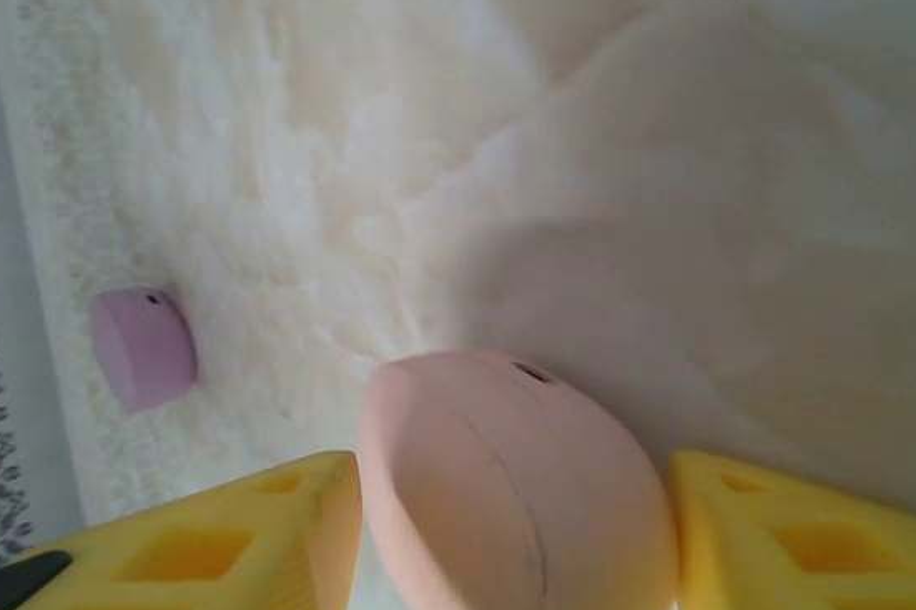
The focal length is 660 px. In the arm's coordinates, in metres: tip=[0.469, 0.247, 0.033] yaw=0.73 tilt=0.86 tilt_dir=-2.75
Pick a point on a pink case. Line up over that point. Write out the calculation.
Pink case: at (509, 496)
Spot straight below the gripper: (513, 483)
Error right in the picture ≈ 0.008 m
Error up in the picture ≈ 0.006 m
Picture right, in the arm's axes = (cos(yaw), sin(yaw)) = (cos(0.73), sin(0.73)) = (0.745, 0.667)
Picture up, in the arm's axes = (-sin(yaw), cos(yaw)) = (-0.667, 0.745)
Move = error right · picture right + error up · picture up = 0.008 · (0.745, 0.667) + 0.006 · (-0.667, 0.745) = (0.002, 0.010) m
Goal = tip + move = (0.469, 0.247) + (0.002, 0.010) = (0.471, 0.257) m
Length of the move = √(0.002² + 0.010²) = 0.010 m
Lined up before moving (within 0.02 m)? 0.010 < 0.02, so yes
